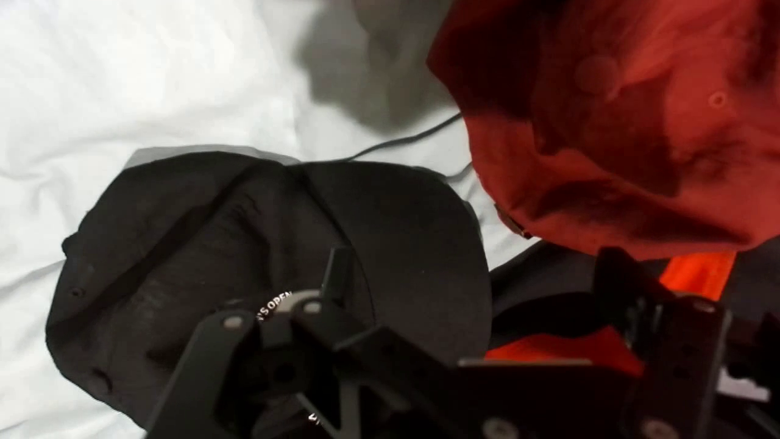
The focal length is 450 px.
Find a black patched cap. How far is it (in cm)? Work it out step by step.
Pixel: (212, 227)
Edge pixels: (49, 315), (477, 225)
Size in the image = sqrt((477 - 49)^2 + (315 - 225)^2) = 437 px
Real size: about 27.0 cm
Distance from the camera = focal length * real size / size in the image = 450 * 27.0 / 437 = 27.8 cm
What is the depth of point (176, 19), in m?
0.24
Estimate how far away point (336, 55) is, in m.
0.25
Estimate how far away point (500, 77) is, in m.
0.21
